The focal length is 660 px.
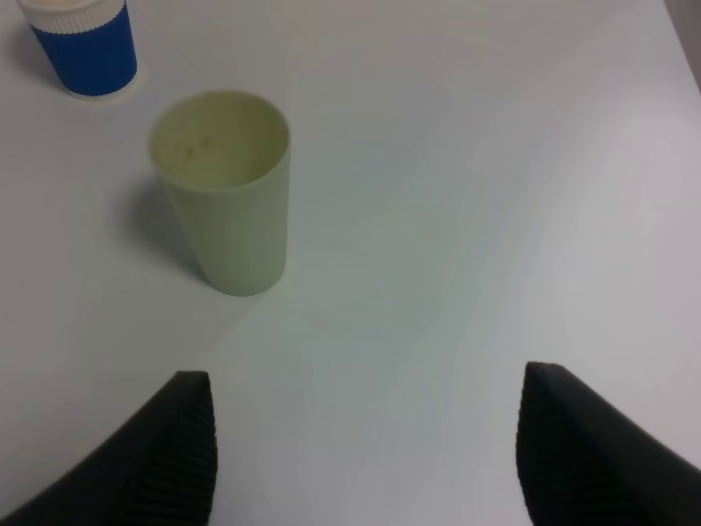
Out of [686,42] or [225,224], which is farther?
[686,42]

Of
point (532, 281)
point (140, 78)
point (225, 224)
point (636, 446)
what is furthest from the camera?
point (140, 78)

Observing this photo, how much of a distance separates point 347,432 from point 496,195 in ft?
0.667

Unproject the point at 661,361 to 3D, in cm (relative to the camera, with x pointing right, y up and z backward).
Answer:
(18.2, -5.5, -38.7)

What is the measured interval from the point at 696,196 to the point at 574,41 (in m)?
0.185

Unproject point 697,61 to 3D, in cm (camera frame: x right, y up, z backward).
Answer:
(30.1, 17.7, -57.4)

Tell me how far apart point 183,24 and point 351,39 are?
0.471 feet

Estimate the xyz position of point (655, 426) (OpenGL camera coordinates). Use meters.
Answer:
(0.167, -0.087, -0.362)

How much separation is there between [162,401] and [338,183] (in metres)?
0.370

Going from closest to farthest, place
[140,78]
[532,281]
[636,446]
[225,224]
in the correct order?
1. [636,446]
2. [225,224]
3. [532,281]
4. [140,78]

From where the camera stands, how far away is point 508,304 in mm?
407

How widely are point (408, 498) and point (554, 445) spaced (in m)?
0.248

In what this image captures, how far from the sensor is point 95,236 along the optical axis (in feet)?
1.408

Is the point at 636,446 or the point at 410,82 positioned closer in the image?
the point at 636,446

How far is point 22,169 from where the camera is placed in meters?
0.462

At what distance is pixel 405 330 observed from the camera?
1.291 ft

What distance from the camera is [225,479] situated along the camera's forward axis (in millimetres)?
338

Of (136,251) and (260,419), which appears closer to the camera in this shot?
(260,419)

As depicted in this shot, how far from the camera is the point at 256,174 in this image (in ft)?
1.277

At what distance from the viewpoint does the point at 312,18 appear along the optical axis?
58.0 centimetres

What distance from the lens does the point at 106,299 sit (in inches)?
15.76

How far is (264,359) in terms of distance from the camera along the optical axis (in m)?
0.379

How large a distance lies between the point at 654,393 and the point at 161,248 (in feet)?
1.010
